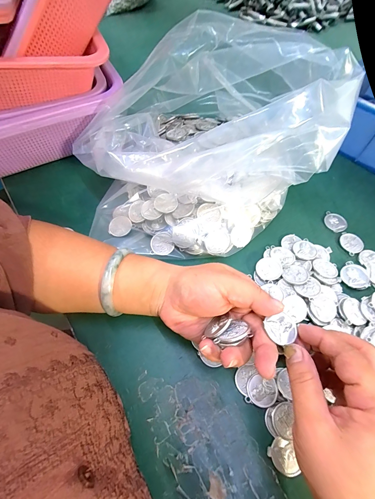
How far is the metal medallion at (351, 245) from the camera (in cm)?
33.5
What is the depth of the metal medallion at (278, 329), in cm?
21.4
